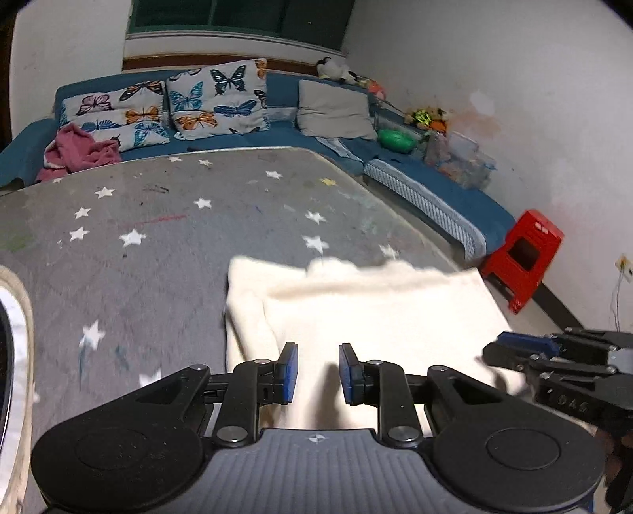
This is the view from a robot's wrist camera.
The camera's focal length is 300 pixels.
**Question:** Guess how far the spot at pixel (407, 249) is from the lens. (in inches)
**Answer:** That's 14.1 in.

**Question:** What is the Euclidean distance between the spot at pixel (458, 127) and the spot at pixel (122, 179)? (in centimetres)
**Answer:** They're about 210.8 cm apart.

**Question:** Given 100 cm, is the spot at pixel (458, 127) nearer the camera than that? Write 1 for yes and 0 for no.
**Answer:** 0

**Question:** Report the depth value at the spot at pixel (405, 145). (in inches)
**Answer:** About 70.3 in.

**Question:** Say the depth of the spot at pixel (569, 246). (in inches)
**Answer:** About 51.4 in from the camera.

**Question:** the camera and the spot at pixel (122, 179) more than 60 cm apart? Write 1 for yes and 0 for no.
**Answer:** 0

